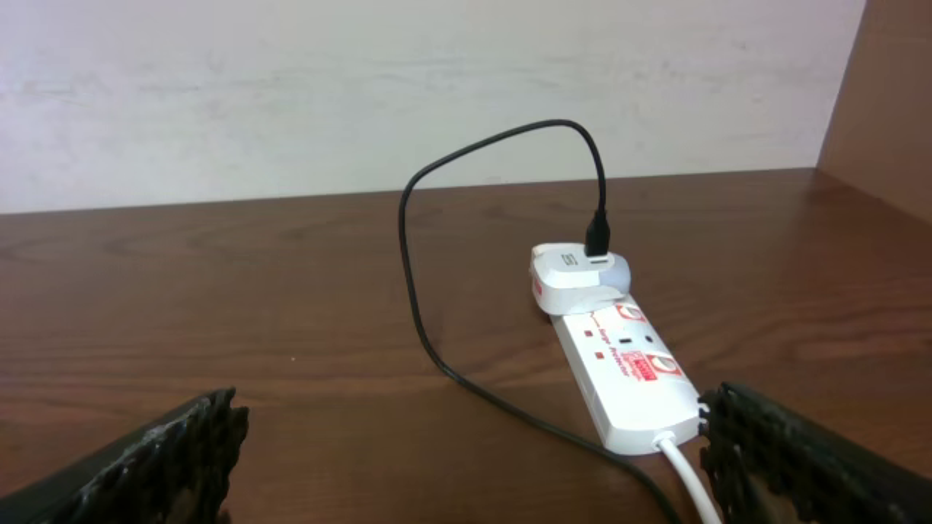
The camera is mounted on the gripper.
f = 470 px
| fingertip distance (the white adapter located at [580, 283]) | 0.256 m |
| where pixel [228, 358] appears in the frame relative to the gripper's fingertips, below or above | above |
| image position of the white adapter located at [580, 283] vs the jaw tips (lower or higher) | higher |
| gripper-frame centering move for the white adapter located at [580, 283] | right 0.083 m and down 0.084 m |
